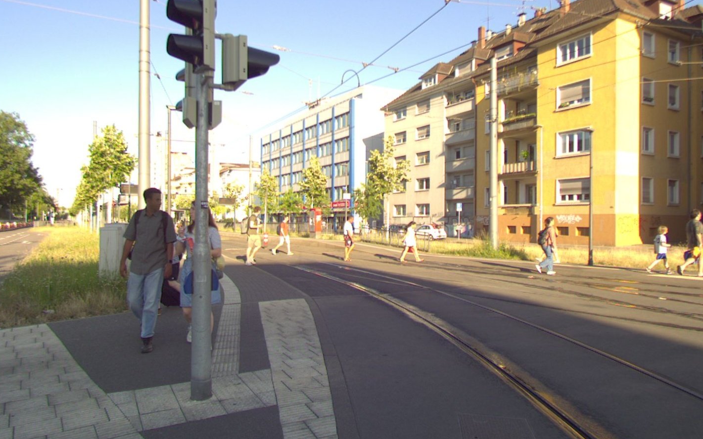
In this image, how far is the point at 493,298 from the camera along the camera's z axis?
30.5ft

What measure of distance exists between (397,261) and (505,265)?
3745mm

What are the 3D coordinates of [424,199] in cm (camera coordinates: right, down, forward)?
(782, -203, 5354)

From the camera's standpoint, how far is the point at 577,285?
1140 cm

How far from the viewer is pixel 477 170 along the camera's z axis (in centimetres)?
4694

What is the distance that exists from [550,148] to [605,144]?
428cm

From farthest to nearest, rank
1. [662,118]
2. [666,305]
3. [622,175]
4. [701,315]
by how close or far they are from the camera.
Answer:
[662,118], [622,175], [666,305], [701,315]

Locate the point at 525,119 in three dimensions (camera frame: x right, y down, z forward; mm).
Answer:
(13578, -7602, 39283)

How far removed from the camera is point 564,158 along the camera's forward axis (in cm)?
3608

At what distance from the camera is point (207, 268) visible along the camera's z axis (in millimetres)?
5455

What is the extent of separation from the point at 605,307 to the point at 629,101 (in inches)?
1191

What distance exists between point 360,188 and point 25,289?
4700 centimetres

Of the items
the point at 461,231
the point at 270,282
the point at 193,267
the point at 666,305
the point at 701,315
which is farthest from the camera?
the point at 461,231

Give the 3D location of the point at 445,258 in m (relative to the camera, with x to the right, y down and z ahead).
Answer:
(3.62, 1.47, 19.22)

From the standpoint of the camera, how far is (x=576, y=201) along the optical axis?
116ft

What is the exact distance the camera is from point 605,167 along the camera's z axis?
33.5 m

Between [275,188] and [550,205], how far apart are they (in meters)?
23.6

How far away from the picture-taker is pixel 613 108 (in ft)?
108

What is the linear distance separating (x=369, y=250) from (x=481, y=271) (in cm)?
936

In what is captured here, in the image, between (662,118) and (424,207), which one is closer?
(662,118)

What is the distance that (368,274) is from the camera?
13440 mm

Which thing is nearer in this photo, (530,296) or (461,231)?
(530,296)

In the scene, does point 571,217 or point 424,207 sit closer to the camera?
point 571,217
